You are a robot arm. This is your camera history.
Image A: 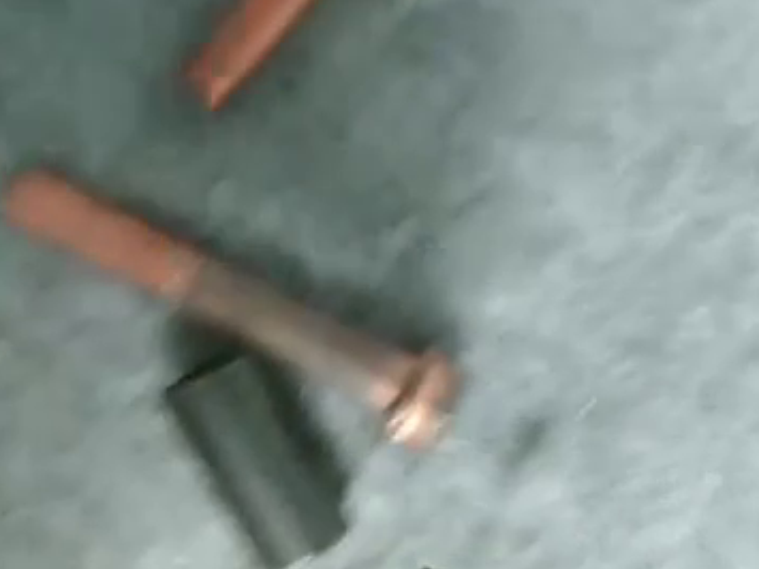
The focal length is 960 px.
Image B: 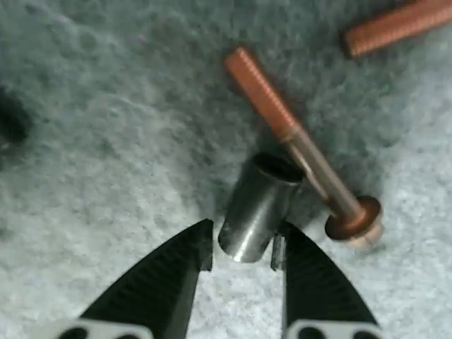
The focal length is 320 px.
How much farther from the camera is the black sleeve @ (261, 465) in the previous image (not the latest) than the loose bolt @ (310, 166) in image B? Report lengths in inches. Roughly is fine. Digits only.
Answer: 2
